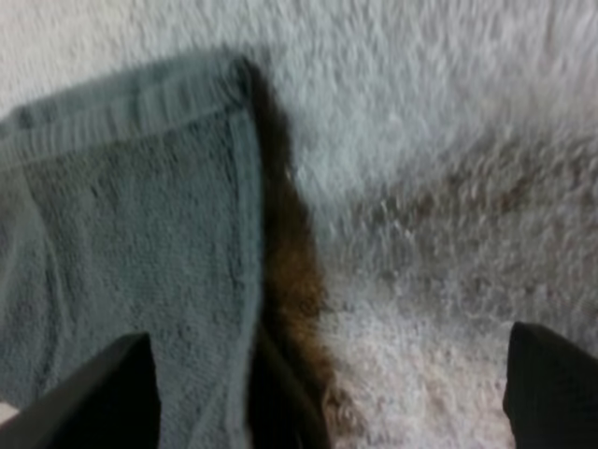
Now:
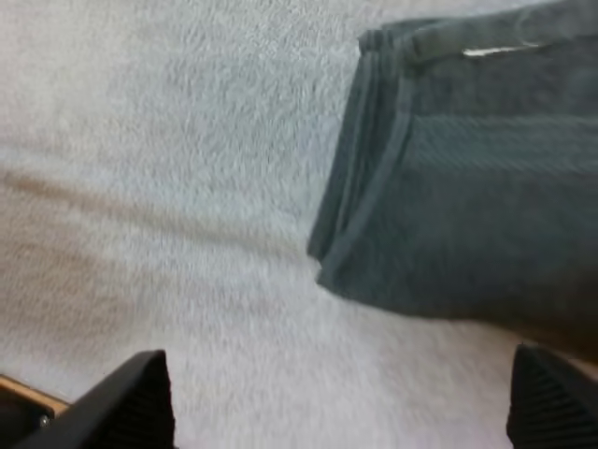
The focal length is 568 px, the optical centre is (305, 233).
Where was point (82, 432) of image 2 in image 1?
on the gripper
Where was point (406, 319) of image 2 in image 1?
out of view
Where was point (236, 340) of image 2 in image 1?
out of view
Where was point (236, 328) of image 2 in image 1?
out of view
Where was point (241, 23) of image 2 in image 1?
out of view
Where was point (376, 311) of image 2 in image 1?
out of view
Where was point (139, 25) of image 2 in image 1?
out of view
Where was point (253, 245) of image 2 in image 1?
hidden
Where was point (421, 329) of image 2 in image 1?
out of view
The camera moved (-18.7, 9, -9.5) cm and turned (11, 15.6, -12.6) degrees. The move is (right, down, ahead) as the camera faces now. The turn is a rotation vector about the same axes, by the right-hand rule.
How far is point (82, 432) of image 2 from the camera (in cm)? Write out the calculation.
In image 1: it moves with the camera, so can't triangulate
Estimated depth ≈ 7.7 cm
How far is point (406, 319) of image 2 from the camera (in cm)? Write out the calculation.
In image 1: out of view, so can't triangulate
Estimated depth ≈ 28.2 cm
